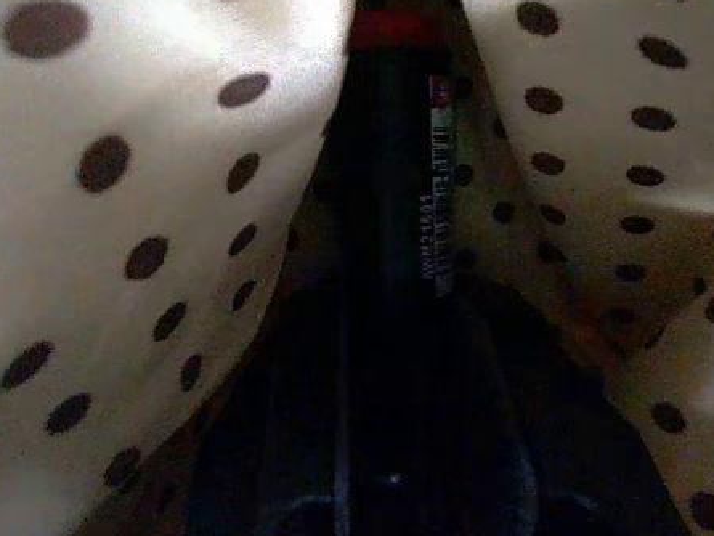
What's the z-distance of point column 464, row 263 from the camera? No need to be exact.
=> ~98 millimetres
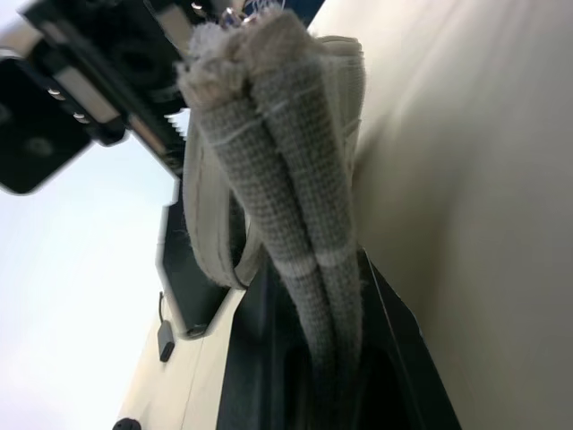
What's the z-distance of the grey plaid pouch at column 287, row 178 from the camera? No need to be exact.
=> ~54 millimetres
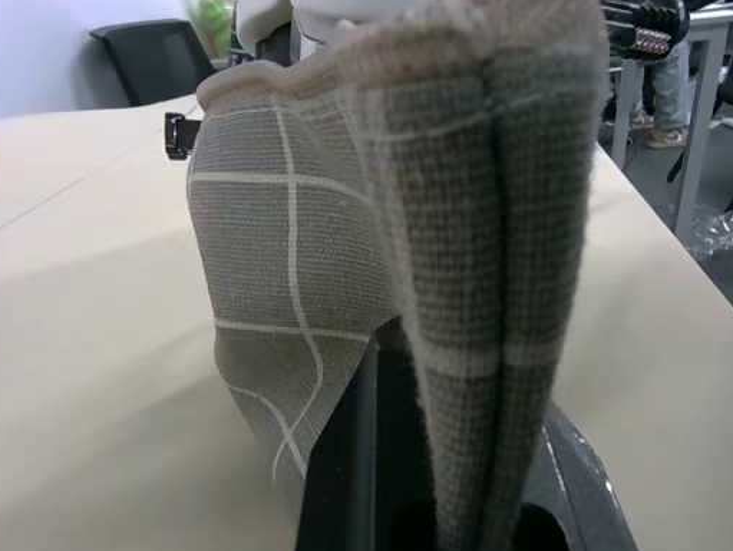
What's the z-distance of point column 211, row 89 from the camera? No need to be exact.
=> ~115 millimetres
